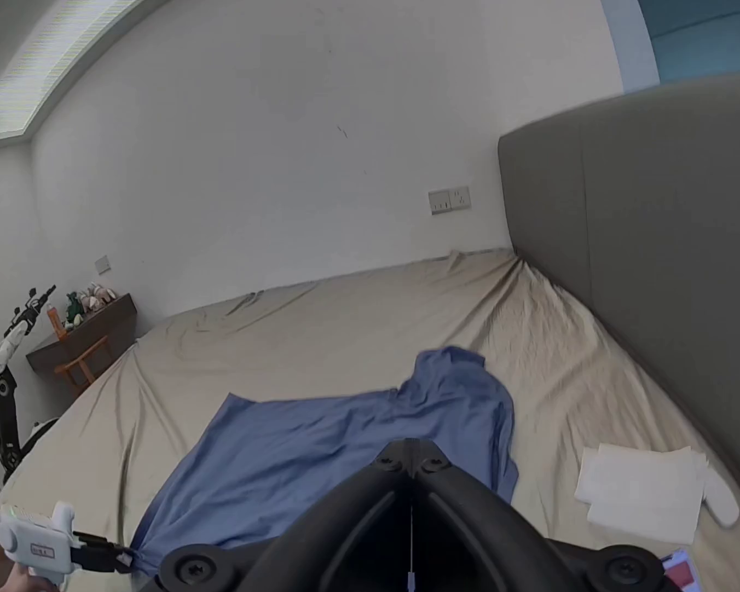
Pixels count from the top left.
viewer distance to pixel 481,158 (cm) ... 120.9
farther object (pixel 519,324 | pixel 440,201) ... pixel 440,201
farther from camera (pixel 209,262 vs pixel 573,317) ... pixel 209,262
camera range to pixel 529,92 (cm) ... 105.3
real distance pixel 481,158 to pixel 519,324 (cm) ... 85.1
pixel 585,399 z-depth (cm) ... 41.8
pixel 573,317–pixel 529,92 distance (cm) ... 104.8
